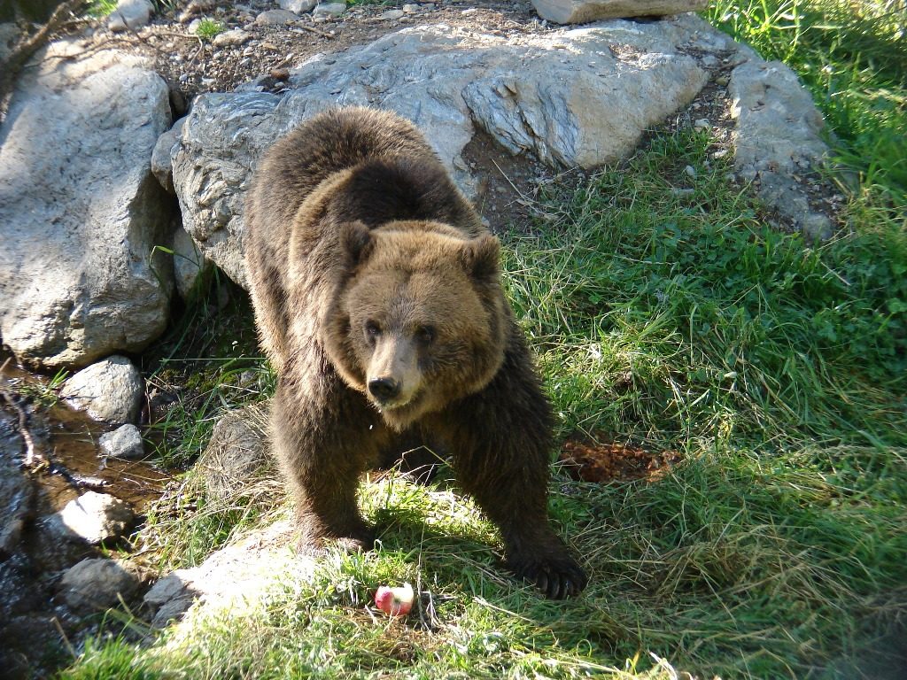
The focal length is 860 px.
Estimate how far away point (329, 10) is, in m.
7.766
